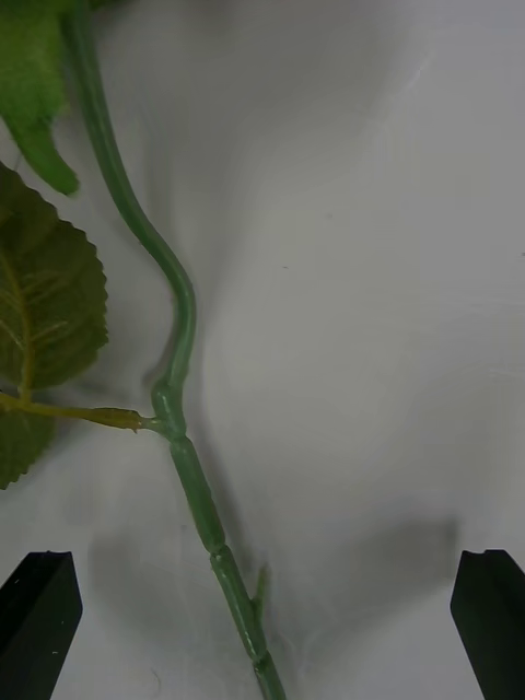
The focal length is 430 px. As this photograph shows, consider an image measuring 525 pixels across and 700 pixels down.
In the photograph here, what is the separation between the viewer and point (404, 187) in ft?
0.298

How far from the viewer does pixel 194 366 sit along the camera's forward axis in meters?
0.102

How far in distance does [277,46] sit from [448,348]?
2.91 inches

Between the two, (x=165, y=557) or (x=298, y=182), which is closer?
(x=298, y=182)

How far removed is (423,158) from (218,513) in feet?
0.312

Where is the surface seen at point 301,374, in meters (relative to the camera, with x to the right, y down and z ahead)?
(0.010, 0.005, 0.100)

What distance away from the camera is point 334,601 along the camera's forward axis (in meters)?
0.112

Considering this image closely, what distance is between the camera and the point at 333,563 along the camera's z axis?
11.0 cm

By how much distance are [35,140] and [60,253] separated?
0.021 meters

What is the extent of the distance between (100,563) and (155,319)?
0.068 m

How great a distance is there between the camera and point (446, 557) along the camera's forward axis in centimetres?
10.7

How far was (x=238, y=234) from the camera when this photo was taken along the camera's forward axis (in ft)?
0.312

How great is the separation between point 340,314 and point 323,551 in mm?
61

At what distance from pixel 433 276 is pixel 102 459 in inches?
3.55

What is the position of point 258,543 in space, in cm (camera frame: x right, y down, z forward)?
(0.0, 4.9, 11.0)

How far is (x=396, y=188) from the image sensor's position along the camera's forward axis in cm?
9.1

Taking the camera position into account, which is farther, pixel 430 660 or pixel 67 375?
pixel 430 660

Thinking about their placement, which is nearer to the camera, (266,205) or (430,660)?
(266,205)

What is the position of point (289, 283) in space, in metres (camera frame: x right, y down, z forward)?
(0.007, -0.015, 0.096)

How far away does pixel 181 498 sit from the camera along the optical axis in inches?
4.27

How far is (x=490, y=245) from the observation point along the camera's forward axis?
92 mm
